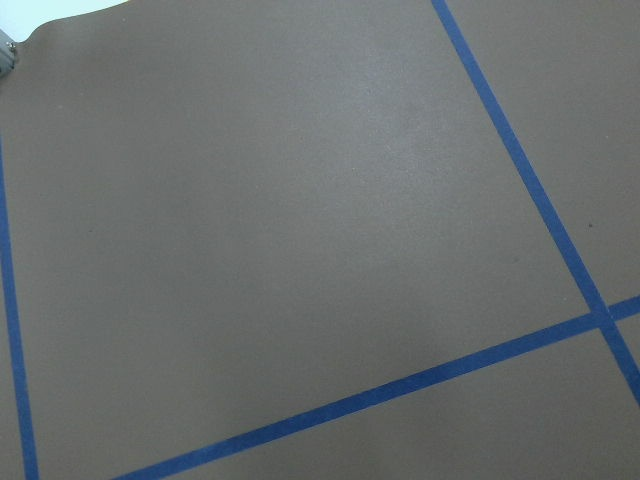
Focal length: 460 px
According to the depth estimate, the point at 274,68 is 38.5 centimetres from the camera.
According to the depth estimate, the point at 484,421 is 28.6 centimetres from the camera.
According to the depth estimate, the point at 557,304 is 29.9 centimetres from the camera.
